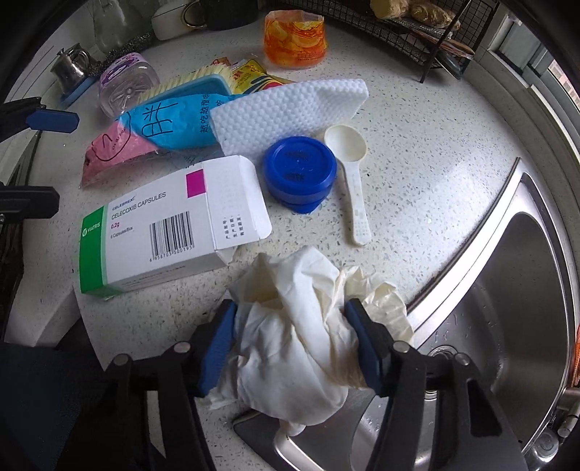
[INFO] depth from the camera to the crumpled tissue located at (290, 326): 9 cm
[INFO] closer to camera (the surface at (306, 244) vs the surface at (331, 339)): The surface at (331, 339)
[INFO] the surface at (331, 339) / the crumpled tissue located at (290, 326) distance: 2 cm
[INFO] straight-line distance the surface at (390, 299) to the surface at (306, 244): 6 cm
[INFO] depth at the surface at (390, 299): 11 cm
